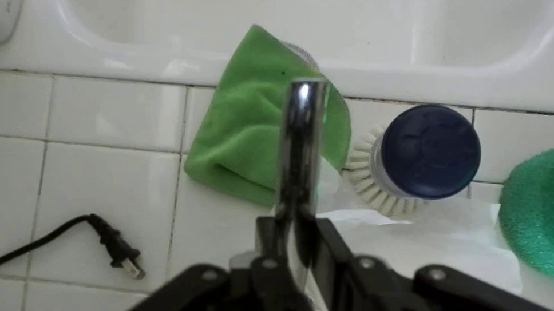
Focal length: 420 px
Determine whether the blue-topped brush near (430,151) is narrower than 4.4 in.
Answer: yes
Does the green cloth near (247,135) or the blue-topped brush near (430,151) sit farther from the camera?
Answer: Looks like the green cloth.
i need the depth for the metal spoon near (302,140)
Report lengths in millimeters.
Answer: Estimated at 169 mm.
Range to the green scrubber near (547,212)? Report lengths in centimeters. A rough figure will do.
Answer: About 28 cm.
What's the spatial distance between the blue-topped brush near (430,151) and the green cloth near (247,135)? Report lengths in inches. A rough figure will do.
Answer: 5 in or so.
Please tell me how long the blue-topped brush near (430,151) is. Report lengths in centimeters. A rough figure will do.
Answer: Somewhere around 9 cm.
